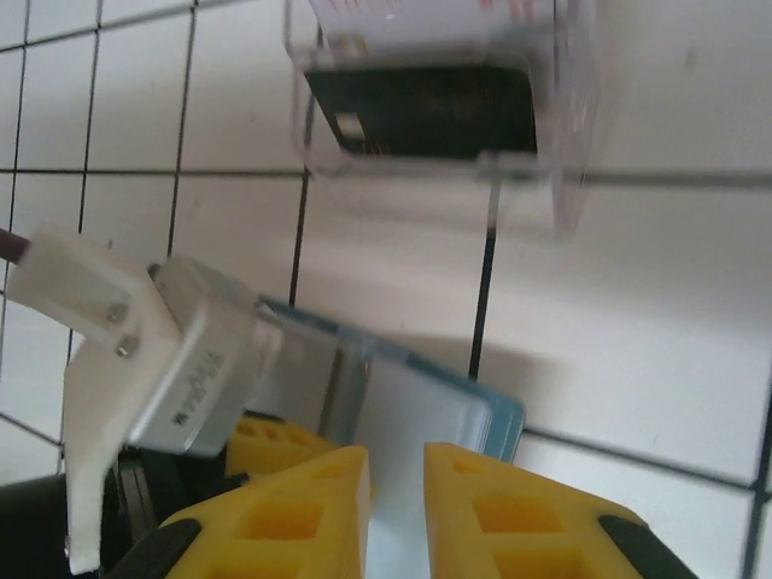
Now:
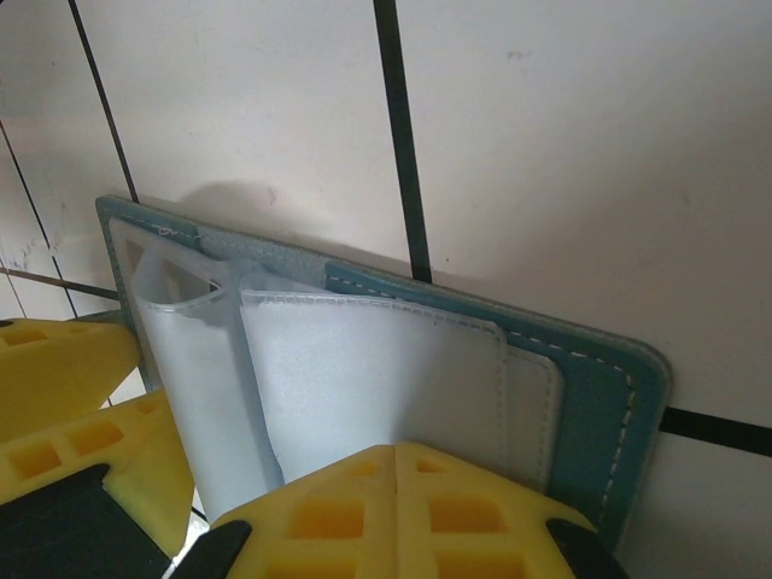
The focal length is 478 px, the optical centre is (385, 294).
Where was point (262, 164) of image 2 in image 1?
[402, 312]
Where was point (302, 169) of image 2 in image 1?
[425, 320]
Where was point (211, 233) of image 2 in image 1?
[356, 335]
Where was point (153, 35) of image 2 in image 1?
[357, 239]
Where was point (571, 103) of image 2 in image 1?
[544, 330]
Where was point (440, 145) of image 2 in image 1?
[495, 329]
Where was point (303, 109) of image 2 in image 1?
[436, 298]
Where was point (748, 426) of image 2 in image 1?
[584, 443]
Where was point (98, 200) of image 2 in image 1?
[257, 295]
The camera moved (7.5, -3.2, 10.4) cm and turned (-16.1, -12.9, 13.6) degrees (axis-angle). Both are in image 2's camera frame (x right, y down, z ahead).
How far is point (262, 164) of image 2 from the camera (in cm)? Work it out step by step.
Same point in image 1: (402, 312)
Lens distortion: small
With the camera's turn undone = (402, 312) rotated by (16.1, 12.9, -13.6) degrees = (502, 156)
Shift in x = 502 - 262 = 240 px
Pixels from centre = 502 - 385 = 117 px
Depth = (focal length * move right - pixels from centre * move ahead) / shift = (478 * 7.5 - 117 * 10.4) / 240 = (3585 - 1216.8) / 240 = 2368.2 / 240 = 9.9 cm
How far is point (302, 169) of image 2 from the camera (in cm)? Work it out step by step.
Same point in image 1: (425, 320)
Lens distortion: small
With the camera's turn undone = (425, 320) rotated by (16.1, 12.9, -13.6) degrees = (529, 158)
Shift in x = 529 - 302 = 227 px
Pixels from centre = 529 - 385 = 144 px
Depth = (focal length * move right - pixels from centre * move ahead) / shift = (478 * 7.5 - 144 * 10.4) / 227 = (3585 - 1497.6) / 227 = 2087.4 / 227 = 9.2 cm
